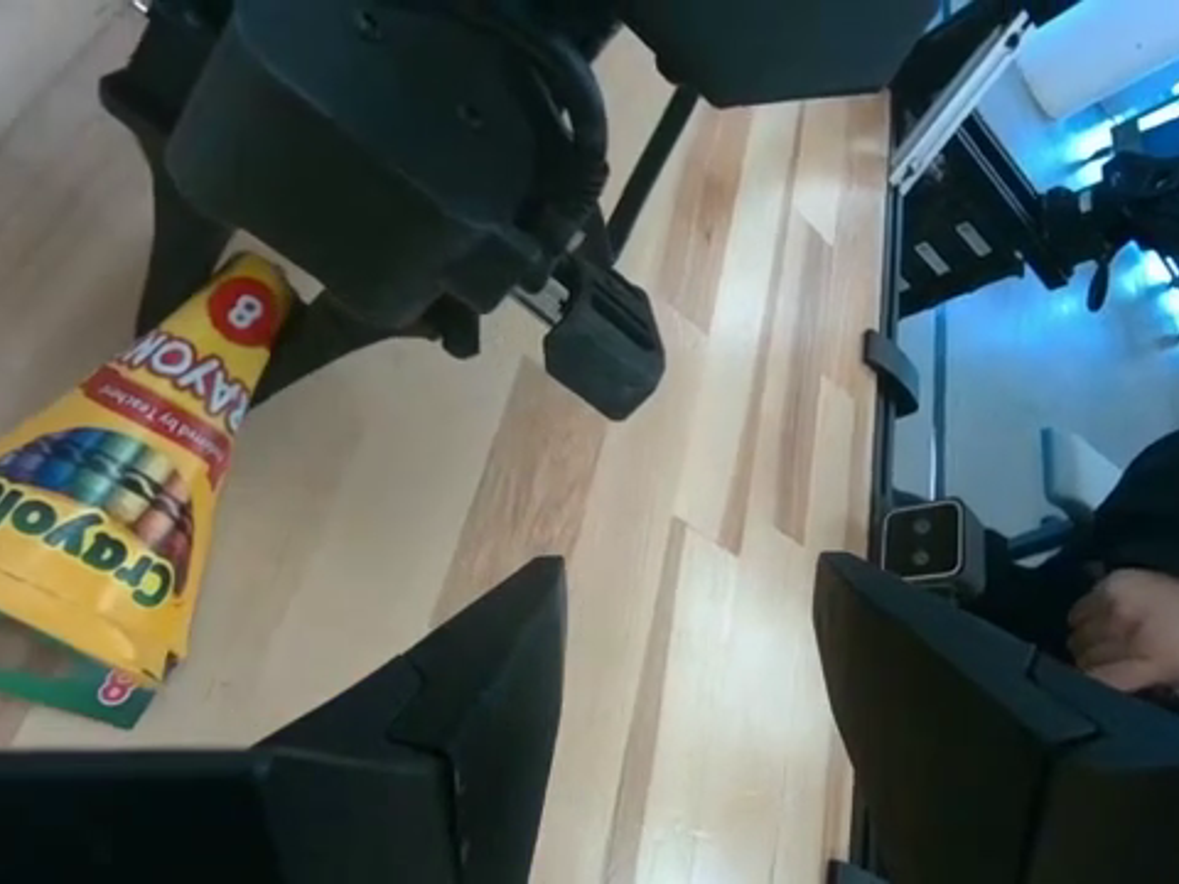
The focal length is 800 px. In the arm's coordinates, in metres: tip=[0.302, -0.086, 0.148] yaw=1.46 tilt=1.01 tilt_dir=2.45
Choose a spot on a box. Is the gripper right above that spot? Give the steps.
Box: pixel (97, 502)
Where the gripper would land: (291, 704)
Offset right in the image ≈ -0.060 m
Offset up in the image ≈ 0.038 m
Image right, in the arm's axes = (cos(yaw), sin(yaw)) = (cos(1.46), sin(1.46)) = (0.111, 0.994)
Image up, in the arm's axes = (-sin(yaw), cos(yaw)) = (-0.994, 0.111)
Move = offset right · image right + offset up · image up = -0.060 · (0.111, 0.994) + 0.038 · (-0.994, 0.111) = (-0.044, -0.055) m
Goal = tip + move = (0.302, -0.086) + (-0.044, -0.055) = (0.258, -0.141) m
Distance to move = √((-0.044)² + (-0.055)²) = 0.070 m
Lined up (within 0.02 m)? 0.070 ≥ 0.02, so no
